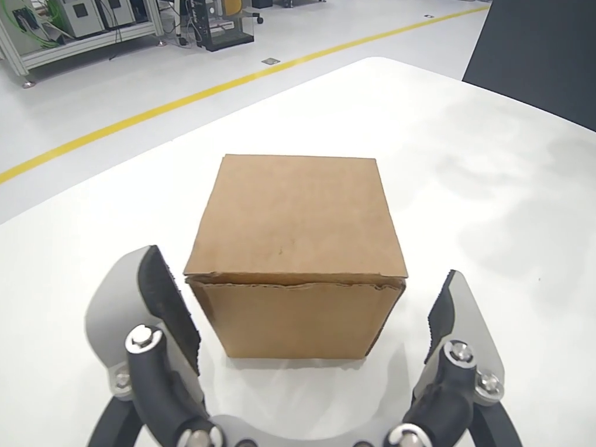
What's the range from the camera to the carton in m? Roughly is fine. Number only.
0.11
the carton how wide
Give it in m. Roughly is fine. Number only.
0.08
